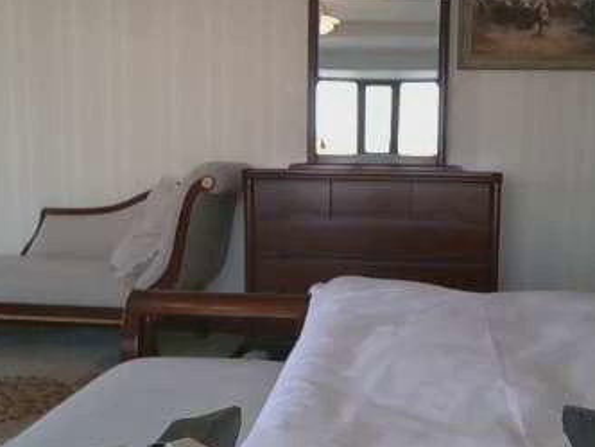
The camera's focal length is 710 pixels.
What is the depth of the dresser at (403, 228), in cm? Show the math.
Real span: about 109.9 cm
Edge pixels: (246, 228), (497, 228)
Span in the image = 497 - 246 = 251 px
Depth = focal length * real span / span in the image = 710 * 109.9 / 251 = 310.9 cm
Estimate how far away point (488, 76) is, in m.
3.451
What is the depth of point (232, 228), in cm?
347.9
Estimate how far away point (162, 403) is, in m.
1.340
